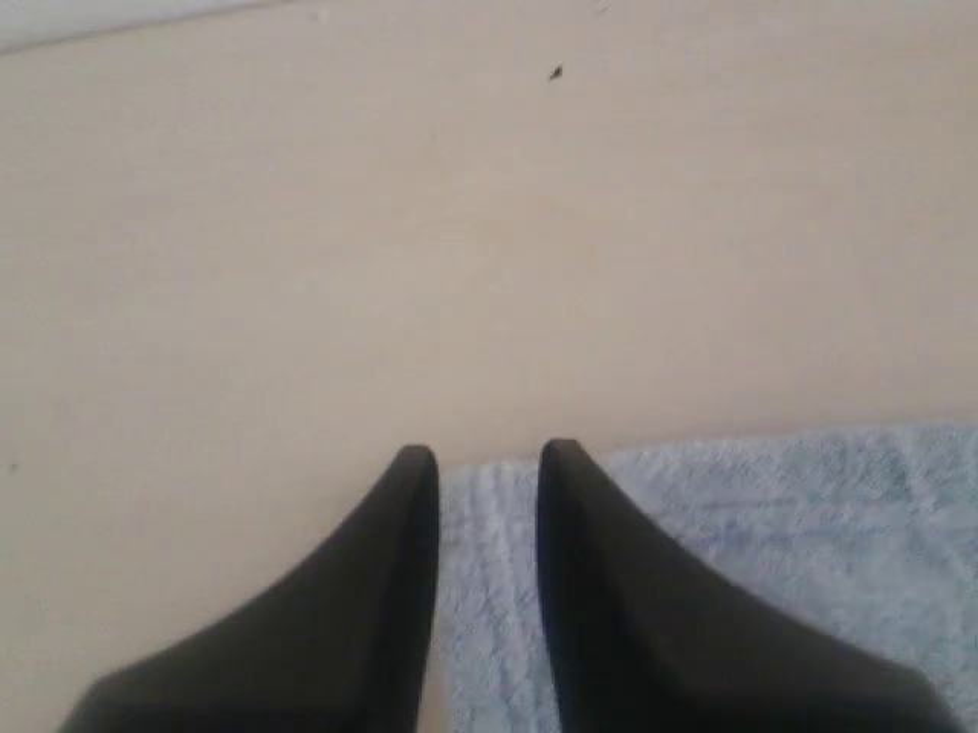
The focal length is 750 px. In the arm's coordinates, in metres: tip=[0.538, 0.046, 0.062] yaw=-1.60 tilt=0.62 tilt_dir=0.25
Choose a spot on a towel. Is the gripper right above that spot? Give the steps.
Towel: pixel (847, 527)
Where the gripper would land: (550, 525)
Offset right in the image ≈ 0.071 m
Offset up in the image ≈ 0.000 m
Image right, in the arm's axes = (cos(yaw), sin(yaw)) = (cos(-1.60), sin(-1.60)) = (-0.029, -1.000)
Image up, in the arm's axes = (-sin(yaw), cos(yaw)) = (1.000, -0.029)
Move = offset right * image right + offset up * image up = 0.071 * (-0.029, -1.000) + 0.000 * (1.000, -0.029) = (-0.002, -0.071) m
Target = tip + move = (0.538, 0.046) + (-0.002, -0.071) = (0.536, -0.025) m
Length of the move = sqrt((-0.002)^2 + (-0.071)^2) = 0.071 m
Lined up (within 0.02 m)? 0.071 >= 0.02, so no
